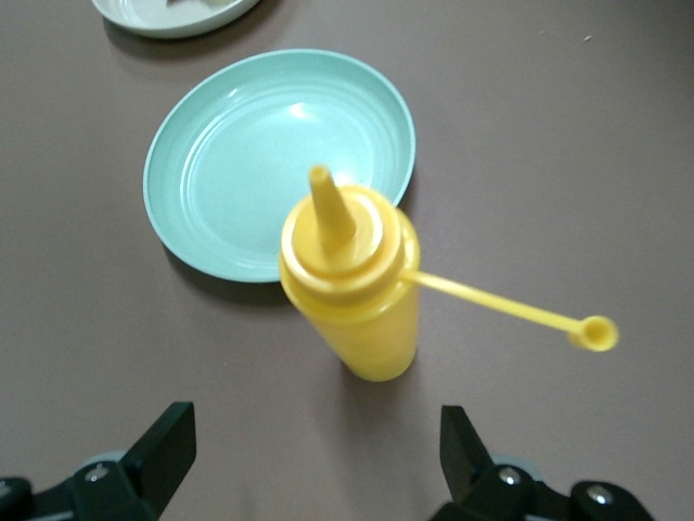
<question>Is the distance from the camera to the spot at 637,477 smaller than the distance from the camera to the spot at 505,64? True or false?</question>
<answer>True.</answer>
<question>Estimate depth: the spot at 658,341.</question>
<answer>24.3 cm.</answer>
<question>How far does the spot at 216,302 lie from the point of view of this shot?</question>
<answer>29.0 cm.</answer>
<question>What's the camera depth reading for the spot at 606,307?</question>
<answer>25.4 cm.</answer>
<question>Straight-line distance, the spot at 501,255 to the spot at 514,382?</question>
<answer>8.1 cm.</answer>
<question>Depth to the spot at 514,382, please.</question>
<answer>24.4 cm.</answer>
